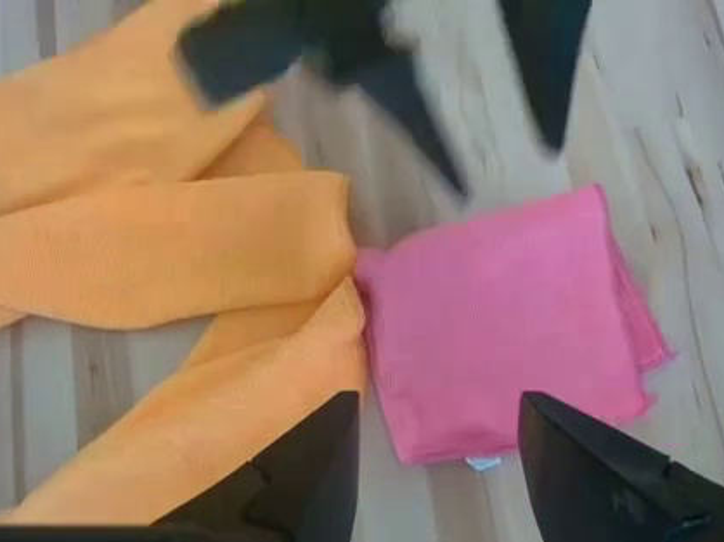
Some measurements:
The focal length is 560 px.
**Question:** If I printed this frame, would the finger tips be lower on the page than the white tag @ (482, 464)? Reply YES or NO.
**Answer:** NO

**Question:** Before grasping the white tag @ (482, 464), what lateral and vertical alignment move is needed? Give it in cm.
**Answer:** right 4.9 cm, down 15.4 cm

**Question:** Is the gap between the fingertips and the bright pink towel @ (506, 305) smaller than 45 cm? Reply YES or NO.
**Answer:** YES

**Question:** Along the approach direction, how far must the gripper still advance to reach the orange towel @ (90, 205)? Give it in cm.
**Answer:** approx. 27.5 cm

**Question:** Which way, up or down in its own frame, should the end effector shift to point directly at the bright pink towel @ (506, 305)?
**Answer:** down

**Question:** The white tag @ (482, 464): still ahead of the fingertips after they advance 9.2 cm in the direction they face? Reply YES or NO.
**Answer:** YES

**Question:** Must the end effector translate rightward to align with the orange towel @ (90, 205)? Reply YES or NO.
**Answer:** NO

